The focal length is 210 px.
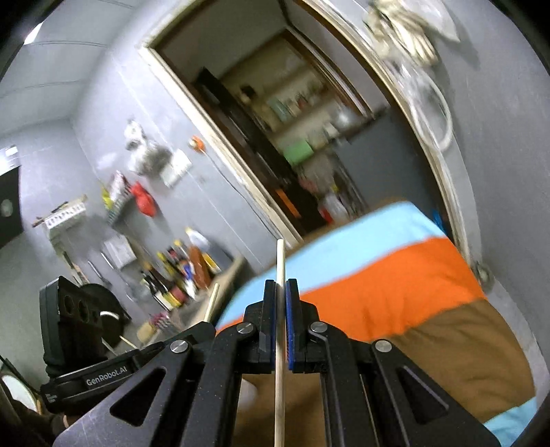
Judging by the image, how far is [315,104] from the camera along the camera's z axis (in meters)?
1.735

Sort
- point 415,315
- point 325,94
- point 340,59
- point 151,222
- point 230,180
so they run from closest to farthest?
point 415,315 < point 230,180 < point 151,222 < point 340,59 < point 325,94

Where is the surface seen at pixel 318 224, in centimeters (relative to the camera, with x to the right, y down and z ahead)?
(33.0, -5.9, 167.0)

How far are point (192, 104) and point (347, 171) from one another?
2.727ft

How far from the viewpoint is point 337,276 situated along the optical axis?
0.373 m

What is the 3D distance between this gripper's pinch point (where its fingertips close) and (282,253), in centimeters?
2.4

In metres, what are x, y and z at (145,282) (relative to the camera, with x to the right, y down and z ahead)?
(-0.704, 0.272, 0.955)

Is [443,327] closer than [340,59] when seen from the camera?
Yes

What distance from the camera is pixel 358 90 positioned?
135.6 cm

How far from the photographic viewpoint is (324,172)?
1.977 meters

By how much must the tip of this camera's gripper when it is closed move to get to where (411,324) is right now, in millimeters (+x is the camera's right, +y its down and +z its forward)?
(159, 73, 67)

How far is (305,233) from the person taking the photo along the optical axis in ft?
3.219

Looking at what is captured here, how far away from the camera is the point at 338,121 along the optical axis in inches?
49.42

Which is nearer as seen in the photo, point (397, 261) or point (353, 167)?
point (397, 261)

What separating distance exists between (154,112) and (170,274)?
791mm

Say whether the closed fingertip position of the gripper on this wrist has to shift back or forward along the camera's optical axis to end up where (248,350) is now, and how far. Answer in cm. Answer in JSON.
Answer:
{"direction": "back", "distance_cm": 5.4}

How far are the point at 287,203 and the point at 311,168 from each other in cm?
63.9

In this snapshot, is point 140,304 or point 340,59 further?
point 340,59

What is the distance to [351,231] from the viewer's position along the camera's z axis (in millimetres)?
455

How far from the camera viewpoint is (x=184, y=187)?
2.839 feet

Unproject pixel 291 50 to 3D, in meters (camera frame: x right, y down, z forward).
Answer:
(0.148, -1.795, 1.516)

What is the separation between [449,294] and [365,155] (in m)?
0.979

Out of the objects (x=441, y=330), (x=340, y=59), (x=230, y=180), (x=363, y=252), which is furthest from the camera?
(x=340, y=59)

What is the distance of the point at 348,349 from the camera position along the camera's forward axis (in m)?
0.067

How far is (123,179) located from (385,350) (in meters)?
1.232

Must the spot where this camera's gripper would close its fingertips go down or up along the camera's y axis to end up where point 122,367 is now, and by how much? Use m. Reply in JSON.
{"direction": "down", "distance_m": 0.050}
